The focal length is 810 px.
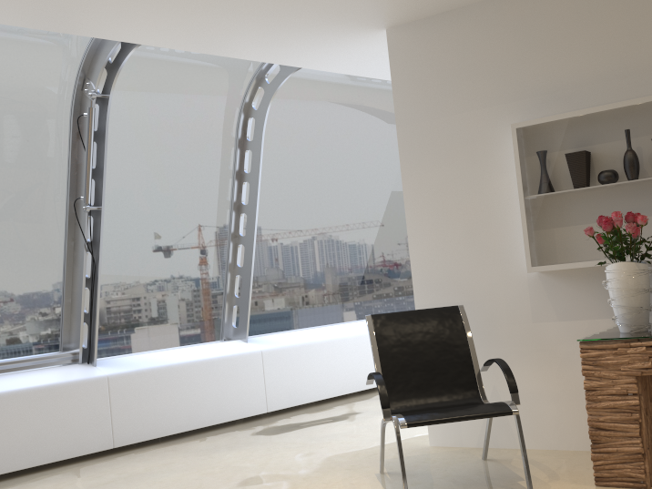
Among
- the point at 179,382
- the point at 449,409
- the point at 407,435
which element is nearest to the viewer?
the point at 449,409

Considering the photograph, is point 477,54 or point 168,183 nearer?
point 477,54

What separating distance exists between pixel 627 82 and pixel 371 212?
4399mm

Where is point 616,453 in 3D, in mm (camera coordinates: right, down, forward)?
(1466, 1055, 4036)

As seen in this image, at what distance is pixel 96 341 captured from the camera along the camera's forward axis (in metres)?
6.55

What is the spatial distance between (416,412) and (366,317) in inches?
33.7

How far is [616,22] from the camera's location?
4.75m

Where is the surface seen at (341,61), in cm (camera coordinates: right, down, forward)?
(12, -144, 635)

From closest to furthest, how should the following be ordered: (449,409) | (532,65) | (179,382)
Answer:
(449,409) → (532,65) → (179,382)

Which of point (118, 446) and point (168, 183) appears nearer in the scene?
point (118, 446)

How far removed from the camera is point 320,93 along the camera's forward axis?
26.0 feet

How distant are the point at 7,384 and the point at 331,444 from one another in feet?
8.00

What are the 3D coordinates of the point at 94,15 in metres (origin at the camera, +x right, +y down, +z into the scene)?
(-1.38, -1.37, 4.84)

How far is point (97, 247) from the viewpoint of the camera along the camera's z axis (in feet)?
21.1

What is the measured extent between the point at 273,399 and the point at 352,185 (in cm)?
247

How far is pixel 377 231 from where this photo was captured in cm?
901

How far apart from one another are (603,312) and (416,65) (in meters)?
2.06

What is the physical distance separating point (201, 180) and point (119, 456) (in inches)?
98.2

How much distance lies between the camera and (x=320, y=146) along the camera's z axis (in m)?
8.22

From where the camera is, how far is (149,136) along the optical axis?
6897mm

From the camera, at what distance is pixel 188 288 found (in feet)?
24.4

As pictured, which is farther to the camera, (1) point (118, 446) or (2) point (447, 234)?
(1) point (118, 446)

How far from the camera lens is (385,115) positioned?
868cm
